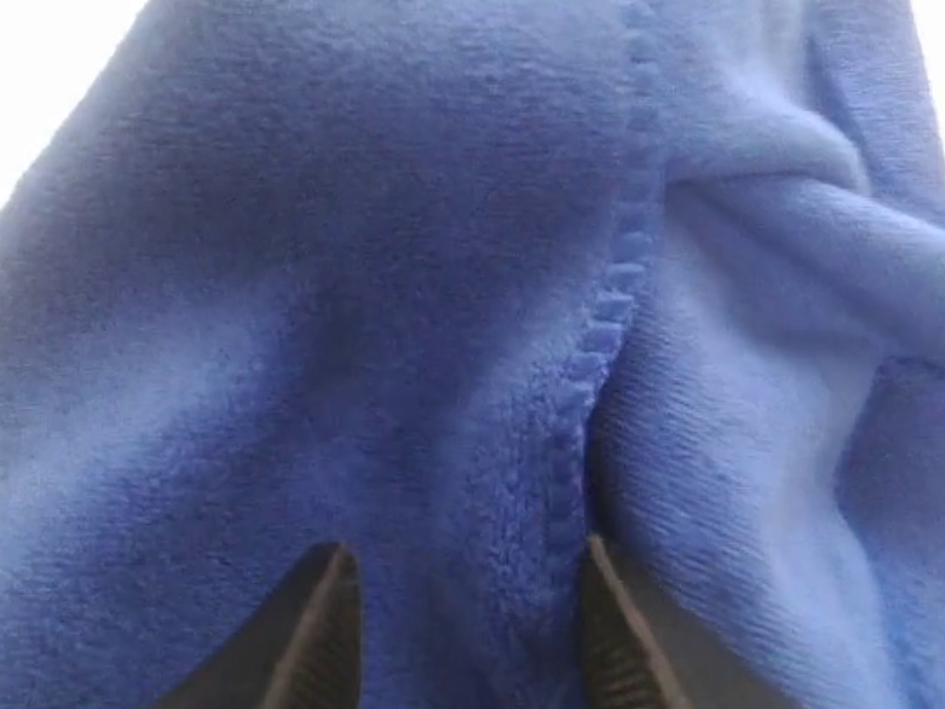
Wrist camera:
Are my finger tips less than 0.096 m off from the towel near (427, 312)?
Yes
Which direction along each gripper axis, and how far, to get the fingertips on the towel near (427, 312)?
0.006 m left; 0.036 m up; 0.023 m forward
